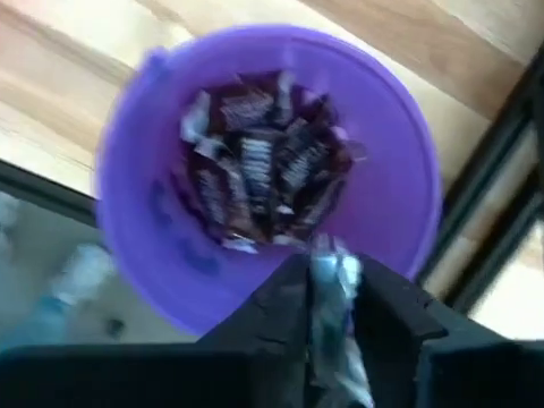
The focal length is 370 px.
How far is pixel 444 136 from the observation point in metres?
0.271

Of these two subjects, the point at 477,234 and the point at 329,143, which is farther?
the point at 477,234

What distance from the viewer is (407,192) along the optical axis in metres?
0.174

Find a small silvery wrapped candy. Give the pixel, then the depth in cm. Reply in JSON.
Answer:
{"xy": [332, 272], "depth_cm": 8.7}

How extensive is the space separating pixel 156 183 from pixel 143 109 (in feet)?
0.192

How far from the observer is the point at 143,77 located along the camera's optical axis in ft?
0.459

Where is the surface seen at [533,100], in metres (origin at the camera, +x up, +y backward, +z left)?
(0.072, -0.242, -0.182)

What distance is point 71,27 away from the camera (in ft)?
0.775

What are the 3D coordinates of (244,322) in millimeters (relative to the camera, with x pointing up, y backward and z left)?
(-21, -65, 5)

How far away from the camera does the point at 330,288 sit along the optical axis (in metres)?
0.087

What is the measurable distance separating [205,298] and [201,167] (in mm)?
77

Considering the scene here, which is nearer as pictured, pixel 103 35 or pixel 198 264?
pixel 198 264

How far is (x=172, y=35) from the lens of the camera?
0.240 m

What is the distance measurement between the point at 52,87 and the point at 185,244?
0.451 ft

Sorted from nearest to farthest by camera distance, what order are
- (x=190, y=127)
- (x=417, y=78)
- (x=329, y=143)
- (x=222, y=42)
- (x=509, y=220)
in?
1. (x=222, y=42)
2. (x=190, y=127)
3. (x=329, y=143)
4. (x=417, y=78)
5. (x=509, y=220)

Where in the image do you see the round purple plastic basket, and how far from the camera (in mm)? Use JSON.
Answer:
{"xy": [144, 227], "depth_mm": 187}

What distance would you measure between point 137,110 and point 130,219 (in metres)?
0.051

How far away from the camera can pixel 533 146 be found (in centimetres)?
26.0

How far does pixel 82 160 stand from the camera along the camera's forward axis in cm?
26.4
